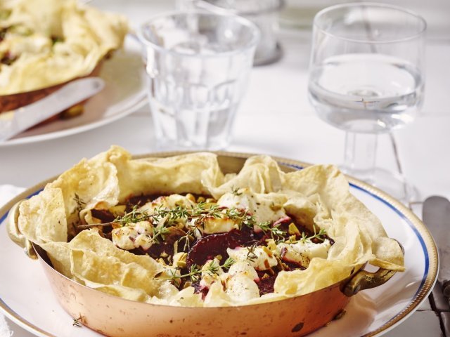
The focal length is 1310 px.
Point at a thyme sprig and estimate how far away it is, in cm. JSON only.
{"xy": [197, 271], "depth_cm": 69.9}
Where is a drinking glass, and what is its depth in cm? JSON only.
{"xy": [196, 76], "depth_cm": 93.9}
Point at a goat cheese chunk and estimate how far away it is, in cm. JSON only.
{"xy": [255, 203], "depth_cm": 74.3}
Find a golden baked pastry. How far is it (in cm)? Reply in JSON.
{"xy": [202, 228], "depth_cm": 72.7}
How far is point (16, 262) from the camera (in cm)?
75.0
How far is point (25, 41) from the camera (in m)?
1.00
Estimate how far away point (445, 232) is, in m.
0.78
